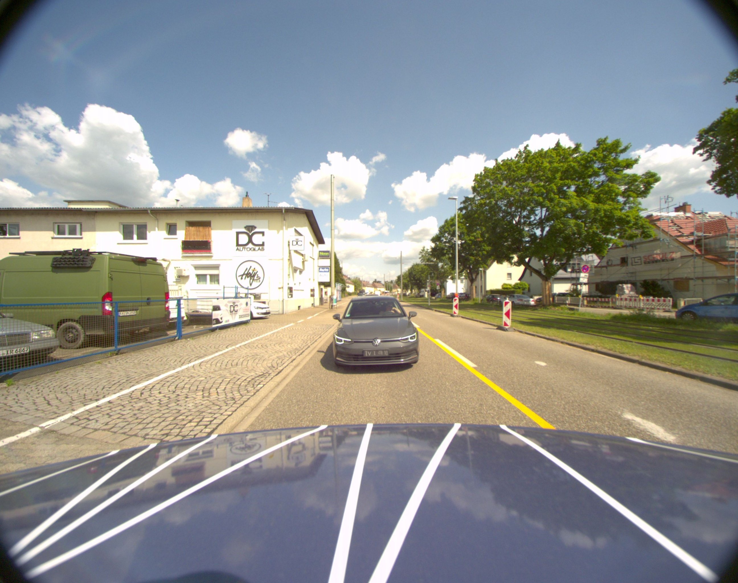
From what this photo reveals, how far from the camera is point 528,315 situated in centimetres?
1782

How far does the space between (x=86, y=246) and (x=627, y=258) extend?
171 ft

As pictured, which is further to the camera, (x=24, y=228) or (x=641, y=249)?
(x=641, y=249)

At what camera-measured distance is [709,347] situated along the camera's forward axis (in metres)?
7.75

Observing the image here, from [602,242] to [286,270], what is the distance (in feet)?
97.4

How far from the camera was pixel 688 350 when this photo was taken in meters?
7.43

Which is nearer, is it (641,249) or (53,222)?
(53,222)

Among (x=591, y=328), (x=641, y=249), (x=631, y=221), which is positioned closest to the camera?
(x=591, y=328)

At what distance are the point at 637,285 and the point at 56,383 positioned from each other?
4233 cm

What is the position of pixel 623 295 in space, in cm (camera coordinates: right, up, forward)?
(2510, -14, 2571)

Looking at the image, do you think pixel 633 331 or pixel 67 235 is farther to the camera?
pixel 67 235

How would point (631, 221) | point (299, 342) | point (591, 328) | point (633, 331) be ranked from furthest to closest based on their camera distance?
point (631, 221) > point (591, 328) > point (633, 331) > point (299, 342)

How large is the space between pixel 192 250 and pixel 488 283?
57592mm

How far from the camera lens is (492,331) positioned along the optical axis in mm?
10925

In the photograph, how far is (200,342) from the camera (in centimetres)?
840

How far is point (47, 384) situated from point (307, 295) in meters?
18.6

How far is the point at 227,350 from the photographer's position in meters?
7.36

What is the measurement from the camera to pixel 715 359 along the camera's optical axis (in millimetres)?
6370

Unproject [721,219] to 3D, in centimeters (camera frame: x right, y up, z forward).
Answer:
(3700, 791, 2730)

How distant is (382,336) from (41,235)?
26.8 metres

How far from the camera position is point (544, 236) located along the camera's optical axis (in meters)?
22.5

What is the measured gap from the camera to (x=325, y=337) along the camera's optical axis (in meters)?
9.91

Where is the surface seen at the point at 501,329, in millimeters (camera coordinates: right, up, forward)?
(5565, -1498, 10985)
